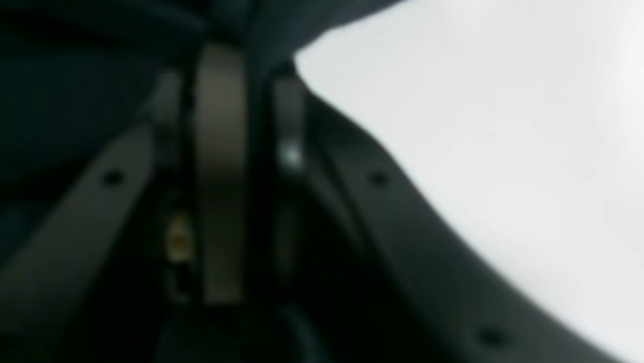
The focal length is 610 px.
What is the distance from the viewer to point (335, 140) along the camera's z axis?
3.58 inches

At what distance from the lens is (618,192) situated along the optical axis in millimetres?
148

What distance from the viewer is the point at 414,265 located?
69 mm

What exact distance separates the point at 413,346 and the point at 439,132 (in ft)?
0.32

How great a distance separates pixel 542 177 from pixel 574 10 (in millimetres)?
41

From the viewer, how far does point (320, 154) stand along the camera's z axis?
0.294 feet

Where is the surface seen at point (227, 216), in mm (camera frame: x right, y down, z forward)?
(-15, 5, 96)

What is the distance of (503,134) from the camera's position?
153 millimetres

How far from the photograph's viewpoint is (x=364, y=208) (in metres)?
0.08

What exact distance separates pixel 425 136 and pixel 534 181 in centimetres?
2.7

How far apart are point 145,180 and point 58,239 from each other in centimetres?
1.5

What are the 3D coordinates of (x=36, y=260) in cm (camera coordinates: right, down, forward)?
(-3.2, 0.9, 6.6)

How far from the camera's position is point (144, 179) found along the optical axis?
8.2 cm

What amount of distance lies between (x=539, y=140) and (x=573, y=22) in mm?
30

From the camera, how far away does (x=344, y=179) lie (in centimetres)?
8.3

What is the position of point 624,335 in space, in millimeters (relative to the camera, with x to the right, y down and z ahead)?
(65, 33, 147)

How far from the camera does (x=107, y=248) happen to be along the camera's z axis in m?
0.07
